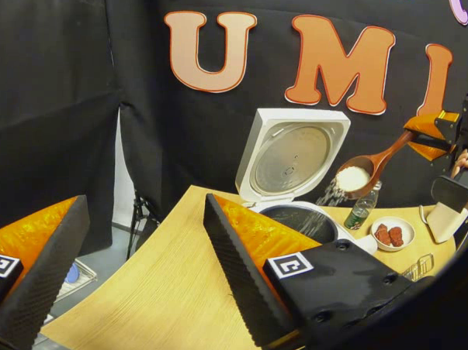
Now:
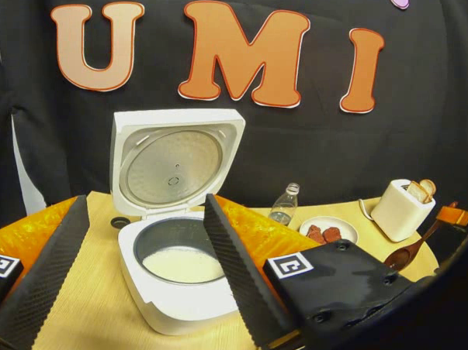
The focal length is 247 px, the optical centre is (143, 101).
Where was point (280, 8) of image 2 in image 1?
[371, 24]
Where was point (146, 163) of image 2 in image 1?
[272, 153]
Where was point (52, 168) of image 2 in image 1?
[149, 162]
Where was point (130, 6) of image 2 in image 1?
[243, 16]
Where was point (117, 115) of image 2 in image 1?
[260, 110]
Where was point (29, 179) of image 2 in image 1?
[126, 171]
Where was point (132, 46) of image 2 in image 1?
[245, 52]
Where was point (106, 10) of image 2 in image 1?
[221, 18]
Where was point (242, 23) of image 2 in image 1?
[341, 37]
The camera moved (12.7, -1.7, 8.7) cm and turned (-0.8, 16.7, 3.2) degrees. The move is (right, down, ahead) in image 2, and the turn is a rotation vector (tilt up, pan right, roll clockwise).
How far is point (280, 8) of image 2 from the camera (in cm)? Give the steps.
Match in image 1: (371, 24)
Lens distortion: too large to triangulate
Depth by eye ≈ 57.3 cm
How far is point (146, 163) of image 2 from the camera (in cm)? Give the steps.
Match in image 1: (272, 153)
Lens distortion: too large to triangulate
Depth by eye ≈ 40.6 cm
